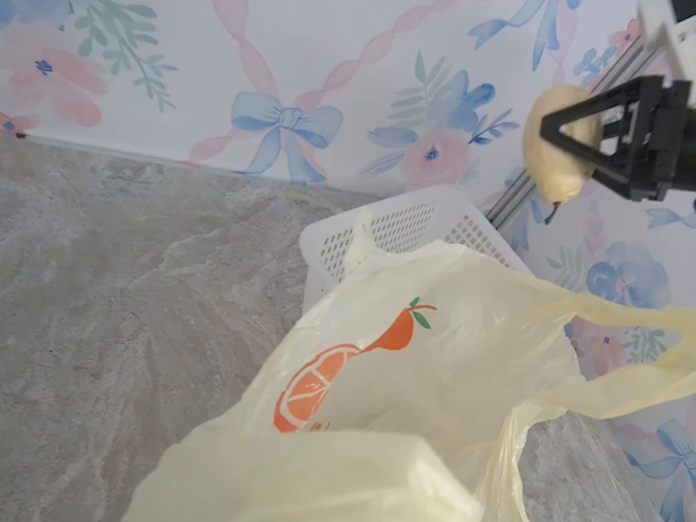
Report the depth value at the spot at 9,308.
around 43.1cm
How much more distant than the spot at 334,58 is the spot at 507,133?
around 19.4cm
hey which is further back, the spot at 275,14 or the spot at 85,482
the spot at 275,14
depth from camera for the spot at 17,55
around 52.2cm
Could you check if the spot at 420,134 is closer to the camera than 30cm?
no
